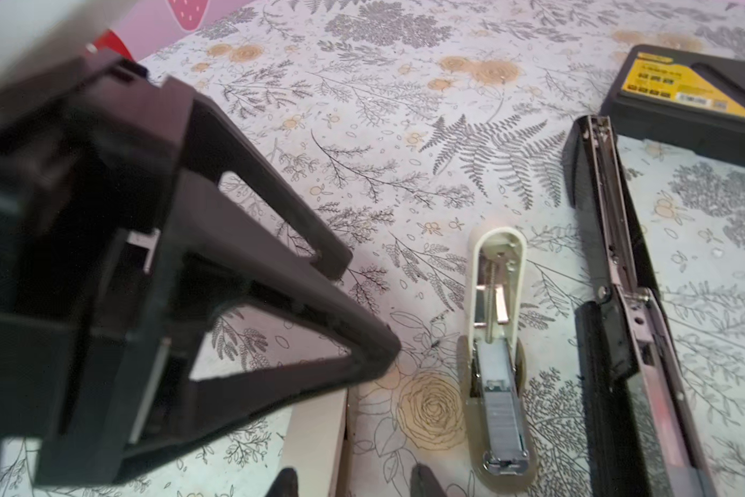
### In a mirror-image copy of this picture, where would the long black stapler @ [627, 332] be relative to the small cream stapler @ [498, 360]: left or right?
left

### If the long black stapler @ [627, 332] and the small cream stapler @ [498, 360] were both pushed rightward across the camera's view, which of the long black stapler @ [627, 332] or the small cream stapler @ [498, 360] would be in the lead?
the long black stapler

### For the yellow label @ [738, 108] and the long black stapler @ [627, 332] to be equally far from the camera by moving only the long black stapler @ [627, 332], should the long black stapler @ [627, 332] go away from the camera or toward the camera?
away from the camera

### To grab the yellow label @ [738, 108], should the operator jog the gripper to the right or left, as seen in the camera image?
right

